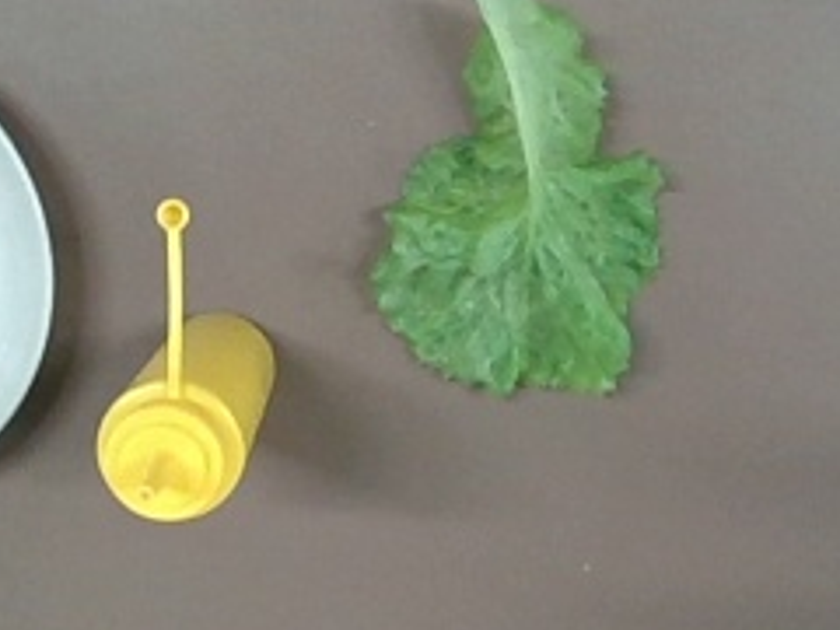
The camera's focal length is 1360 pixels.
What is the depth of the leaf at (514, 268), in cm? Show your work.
True size ≈ 13.8 cm
Opposite edges: (473, 382), (590, 63)
Size in pixels = √((590 - 473)² + (382 - 63)²) = 340 px
Depth = focal length × true size / size in pixels = 1360 × 13.8 / 340 = 55.2 cm
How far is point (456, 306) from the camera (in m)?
0.56
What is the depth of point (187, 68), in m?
0.55
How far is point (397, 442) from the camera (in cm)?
58.5
